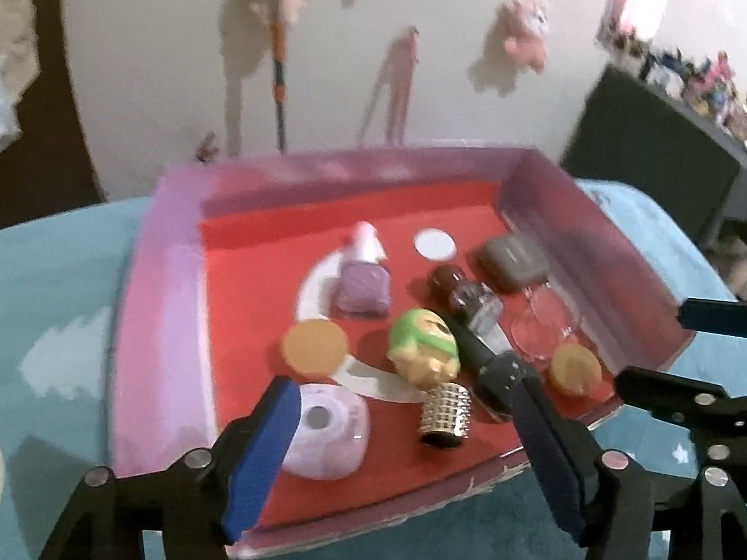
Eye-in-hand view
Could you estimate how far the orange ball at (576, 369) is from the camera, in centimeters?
I'd estimate 22.0 cm.
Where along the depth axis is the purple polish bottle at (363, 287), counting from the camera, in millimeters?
240 mm or so.
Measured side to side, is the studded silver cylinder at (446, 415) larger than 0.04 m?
No
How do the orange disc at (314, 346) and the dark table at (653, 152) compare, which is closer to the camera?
Looks like the orange disc.
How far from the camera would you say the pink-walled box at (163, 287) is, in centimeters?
19.8 cm.
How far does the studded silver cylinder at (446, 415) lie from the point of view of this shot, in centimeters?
18.2 cm, roughly.
